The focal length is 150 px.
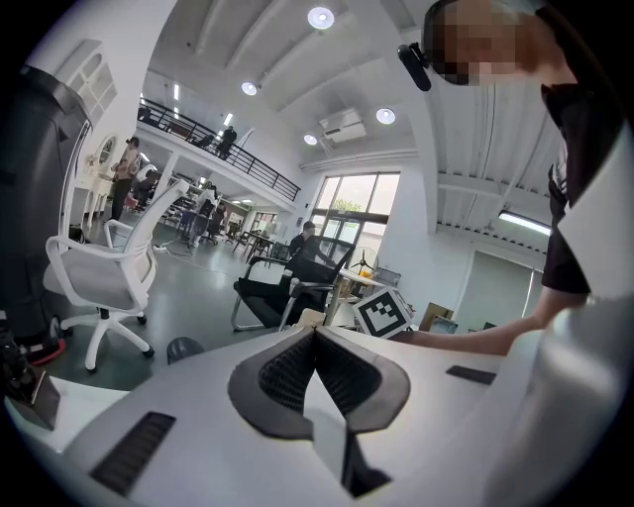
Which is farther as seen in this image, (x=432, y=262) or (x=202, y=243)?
(x=202, y=243)

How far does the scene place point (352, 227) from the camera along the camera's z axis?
491.1 cm

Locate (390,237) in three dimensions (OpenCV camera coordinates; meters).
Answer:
(2.053, -0.457, 3.784)

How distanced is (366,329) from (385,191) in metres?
5.16

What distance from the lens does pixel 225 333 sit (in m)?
0.97

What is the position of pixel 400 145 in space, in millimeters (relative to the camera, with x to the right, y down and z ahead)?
(2638, -3364, 3629)

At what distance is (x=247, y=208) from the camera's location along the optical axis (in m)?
6.25

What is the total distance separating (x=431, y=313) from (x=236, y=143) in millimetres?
7989

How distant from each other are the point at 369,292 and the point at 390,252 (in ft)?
3.99

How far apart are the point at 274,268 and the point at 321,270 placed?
3.14 meters

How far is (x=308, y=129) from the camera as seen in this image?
4.87 metres

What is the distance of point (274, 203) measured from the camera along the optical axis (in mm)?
5828

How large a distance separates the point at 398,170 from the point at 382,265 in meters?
3.17

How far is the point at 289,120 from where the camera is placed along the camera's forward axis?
4.62 meters

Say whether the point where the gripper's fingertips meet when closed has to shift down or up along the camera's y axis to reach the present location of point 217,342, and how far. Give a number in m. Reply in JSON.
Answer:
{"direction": "down", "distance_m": 0.562}

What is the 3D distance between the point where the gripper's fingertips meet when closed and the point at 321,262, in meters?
0.98

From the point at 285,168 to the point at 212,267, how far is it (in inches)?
210.68

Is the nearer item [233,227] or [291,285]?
[291,285]

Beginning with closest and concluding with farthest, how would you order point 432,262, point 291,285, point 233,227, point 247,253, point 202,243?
point 291,285 < point 432,262 < point 202,243 < point 247,253 < point 233,227

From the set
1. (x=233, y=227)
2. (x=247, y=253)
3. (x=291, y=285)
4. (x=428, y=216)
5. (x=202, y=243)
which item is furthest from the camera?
(x=233, y=227)

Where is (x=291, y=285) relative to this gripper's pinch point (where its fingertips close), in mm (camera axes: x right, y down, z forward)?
(-183, 186, 993)

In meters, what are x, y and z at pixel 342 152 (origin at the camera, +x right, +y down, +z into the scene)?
(1.036, -3.856, 5.012)

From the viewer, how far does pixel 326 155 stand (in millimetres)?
5532

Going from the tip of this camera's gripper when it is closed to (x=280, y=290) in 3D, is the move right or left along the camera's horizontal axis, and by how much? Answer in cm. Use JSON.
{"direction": "left", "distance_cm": 26.7}

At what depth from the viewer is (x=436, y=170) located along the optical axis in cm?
142.0

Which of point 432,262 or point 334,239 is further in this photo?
point 432,262

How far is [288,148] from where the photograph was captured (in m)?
5.57
